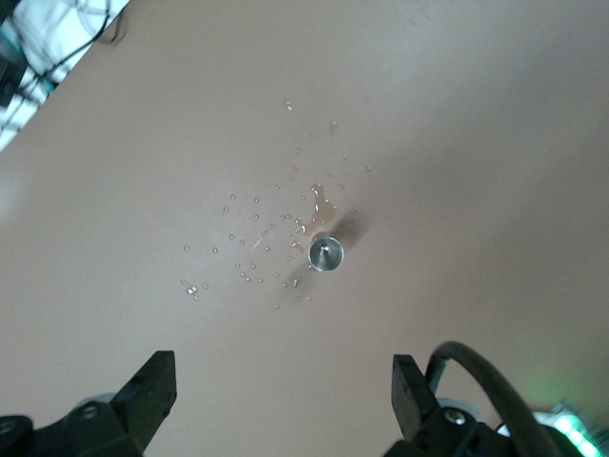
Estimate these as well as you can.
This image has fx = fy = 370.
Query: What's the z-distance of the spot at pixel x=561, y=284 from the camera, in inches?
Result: Looks like 24.6 inches.
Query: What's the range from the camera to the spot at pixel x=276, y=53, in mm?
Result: That's 590 millimeters.
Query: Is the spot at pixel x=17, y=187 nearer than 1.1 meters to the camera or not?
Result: Yes.
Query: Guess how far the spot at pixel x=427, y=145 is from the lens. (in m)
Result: That's 0.603 meters.
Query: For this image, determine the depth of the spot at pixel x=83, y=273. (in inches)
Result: The depth is 24.9 inches.
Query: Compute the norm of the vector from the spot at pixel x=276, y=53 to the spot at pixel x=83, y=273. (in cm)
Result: About 49.4 centimeters apart.
